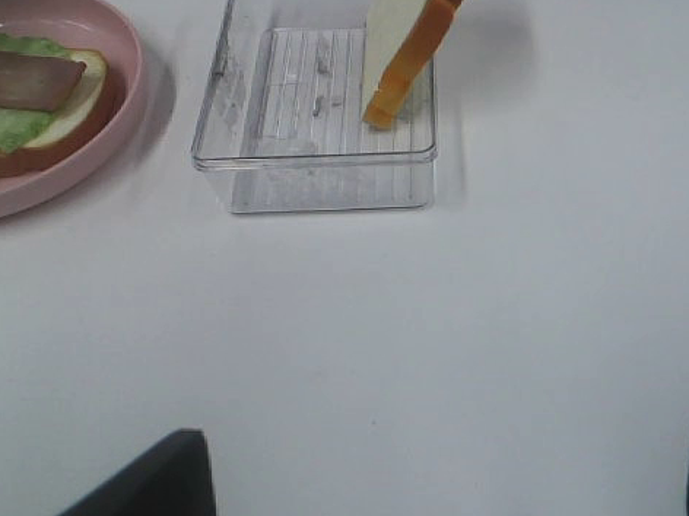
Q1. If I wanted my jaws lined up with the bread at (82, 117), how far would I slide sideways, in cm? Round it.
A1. Left: 21 centimetres.

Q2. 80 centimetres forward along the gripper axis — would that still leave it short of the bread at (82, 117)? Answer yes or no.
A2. No.

